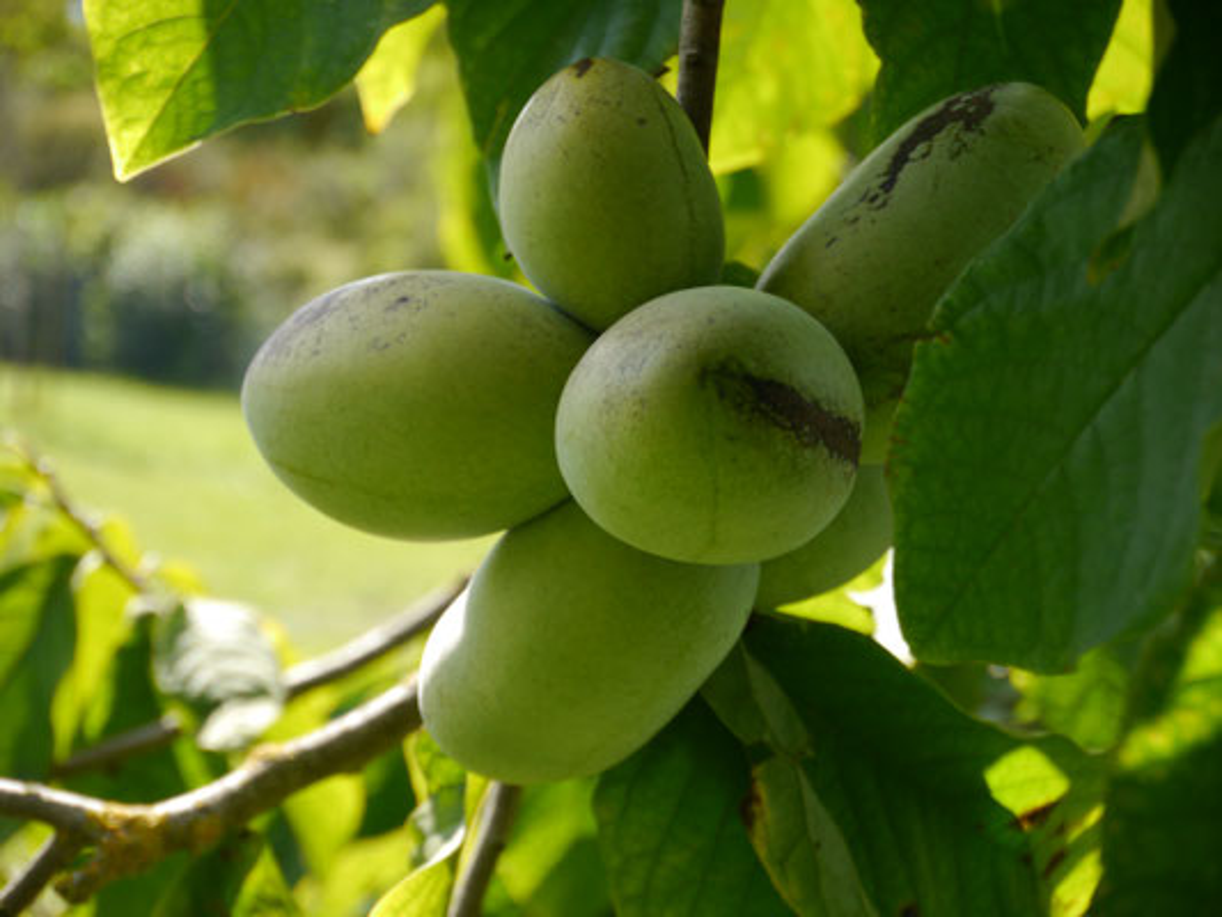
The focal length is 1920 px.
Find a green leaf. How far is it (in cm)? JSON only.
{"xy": [90, 643], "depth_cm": 57.2}
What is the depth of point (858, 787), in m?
0.376
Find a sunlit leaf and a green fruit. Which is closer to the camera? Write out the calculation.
Sunlit leaf: pixel (218, 670), depth ≈ 48.0 cm
Green fruit: pixel (920, 225), depth ≈ 33.2 cm
Compare the depths: 33.2 < 48.0
Closer: green fruit
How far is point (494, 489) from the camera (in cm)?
33.9
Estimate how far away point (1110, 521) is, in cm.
29.4
